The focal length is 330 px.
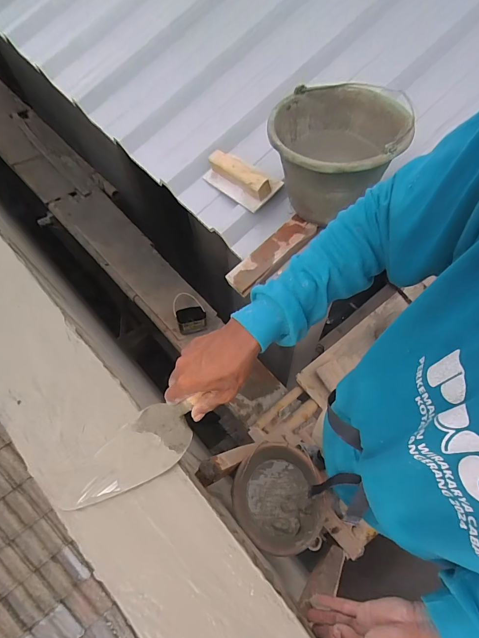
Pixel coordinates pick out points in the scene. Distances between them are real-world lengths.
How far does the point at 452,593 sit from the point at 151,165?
1144 millimetres

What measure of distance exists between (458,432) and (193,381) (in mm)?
258

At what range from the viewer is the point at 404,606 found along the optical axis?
0.314m

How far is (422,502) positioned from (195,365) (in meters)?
0.281

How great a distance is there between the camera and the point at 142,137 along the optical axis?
3.269ft

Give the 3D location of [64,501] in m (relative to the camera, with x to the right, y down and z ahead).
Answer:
(-0.220, 0.235, 0.409)

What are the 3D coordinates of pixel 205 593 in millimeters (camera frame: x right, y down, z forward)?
(-40, 323, 344)

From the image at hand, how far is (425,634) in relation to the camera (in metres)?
0.285

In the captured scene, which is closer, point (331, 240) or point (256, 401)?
point (331, 240)

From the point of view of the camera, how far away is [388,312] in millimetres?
2026

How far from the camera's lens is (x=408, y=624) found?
296 mm

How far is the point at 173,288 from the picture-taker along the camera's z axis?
2336 mm

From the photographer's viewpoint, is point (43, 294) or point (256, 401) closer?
point (43, 294)

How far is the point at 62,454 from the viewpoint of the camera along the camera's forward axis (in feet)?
1.445

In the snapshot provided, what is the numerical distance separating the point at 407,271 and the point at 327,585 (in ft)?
2.055

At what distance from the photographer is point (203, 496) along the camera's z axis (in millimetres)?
402

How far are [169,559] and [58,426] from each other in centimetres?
23.3

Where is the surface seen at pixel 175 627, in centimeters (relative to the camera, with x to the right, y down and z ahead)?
(-7.3, 35.3, 33.1)

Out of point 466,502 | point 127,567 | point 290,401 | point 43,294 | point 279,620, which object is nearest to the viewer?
point 466,502

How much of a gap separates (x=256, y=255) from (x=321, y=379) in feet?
4.307

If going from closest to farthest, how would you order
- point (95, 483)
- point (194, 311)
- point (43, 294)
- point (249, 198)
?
point (95, 483) → point (43, 294) → point (249, 198) → point (194, 311)

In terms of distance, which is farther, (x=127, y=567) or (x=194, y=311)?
(x=194, y=311)

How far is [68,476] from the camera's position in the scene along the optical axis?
0.425 m
